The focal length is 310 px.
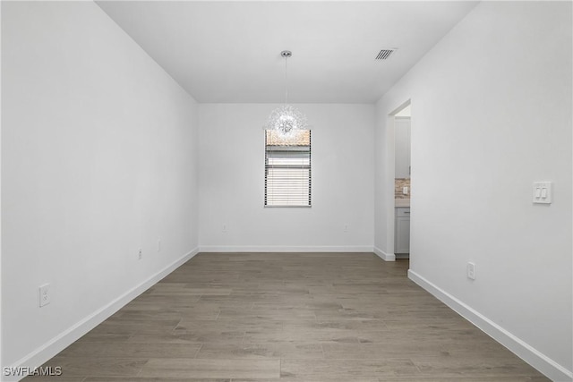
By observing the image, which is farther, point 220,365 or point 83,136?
point 83,136

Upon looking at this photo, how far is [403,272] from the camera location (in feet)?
14.1

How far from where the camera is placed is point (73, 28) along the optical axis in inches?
91.0

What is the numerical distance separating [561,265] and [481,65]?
1617 millimetres

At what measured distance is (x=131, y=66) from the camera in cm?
317

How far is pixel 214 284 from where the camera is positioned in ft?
12.3

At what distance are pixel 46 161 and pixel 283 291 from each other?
247 centimetres

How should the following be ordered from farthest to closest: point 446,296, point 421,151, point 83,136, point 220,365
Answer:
point 421,151, point 446,296, point 83,136, point 220,365

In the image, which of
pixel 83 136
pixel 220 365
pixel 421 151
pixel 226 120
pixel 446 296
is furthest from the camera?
pixel 226 120

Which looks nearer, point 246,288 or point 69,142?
point 69,142

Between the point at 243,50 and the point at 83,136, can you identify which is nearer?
the point at 83,136

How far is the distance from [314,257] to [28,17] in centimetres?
451

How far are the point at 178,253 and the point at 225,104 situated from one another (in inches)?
109

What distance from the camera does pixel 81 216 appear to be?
7.79 ft

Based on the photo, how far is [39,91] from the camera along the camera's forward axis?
6.49ft

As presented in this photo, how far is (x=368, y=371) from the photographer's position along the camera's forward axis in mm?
1913

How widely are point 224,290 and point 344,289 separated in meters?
1.35

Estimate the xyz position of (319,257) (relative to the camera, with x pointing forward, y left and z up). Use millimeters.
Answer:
(5293, -553, -1120)

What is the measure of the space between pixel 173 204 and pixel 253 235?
1770 mm

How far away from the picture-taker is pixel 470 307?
2664 mm

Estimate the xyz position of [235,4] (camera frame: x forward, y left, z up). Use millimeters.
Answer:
(2592, 426, 1549)

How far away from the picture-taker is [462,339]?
7.64ft

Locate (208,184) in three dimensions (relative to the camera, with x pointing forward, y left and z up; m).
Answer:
(5.70, 1.43, 0.11)
